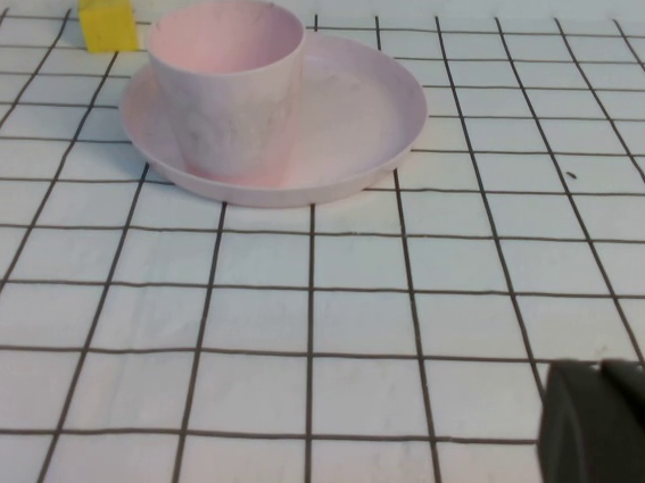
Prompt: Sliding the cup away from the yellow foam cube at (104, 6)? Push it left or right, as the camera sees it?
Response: Right.

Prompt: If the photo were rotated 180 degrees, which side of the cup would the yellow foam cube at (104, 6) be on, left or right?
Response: Right.

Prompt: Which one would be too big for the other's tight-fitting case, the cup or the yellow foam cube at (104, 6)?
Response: The cup.

